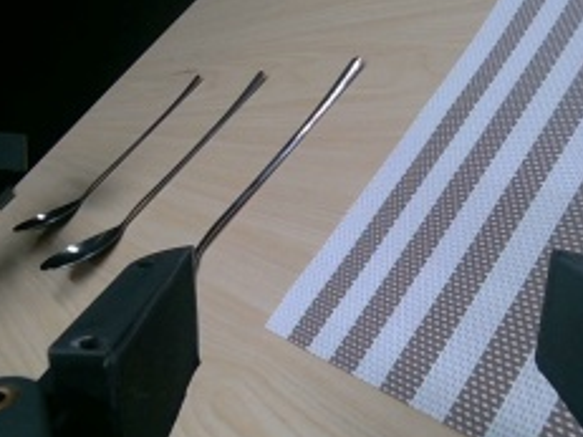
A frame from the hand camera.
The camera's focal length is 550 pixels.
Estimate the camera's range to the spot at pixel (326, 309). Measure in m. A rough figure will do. 0.19 m
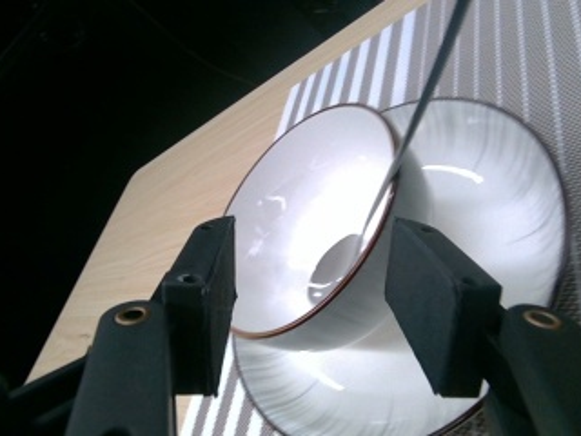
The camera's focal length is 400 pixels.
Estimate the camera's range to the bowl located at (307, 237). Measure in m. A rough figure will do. 0.22 m
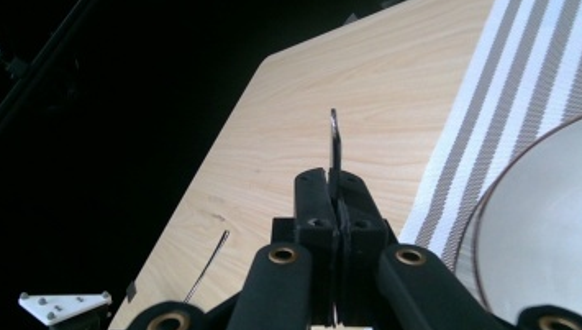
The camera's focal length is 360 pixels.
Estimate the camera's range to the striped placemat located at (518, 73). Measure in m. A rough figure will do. 0.27 m
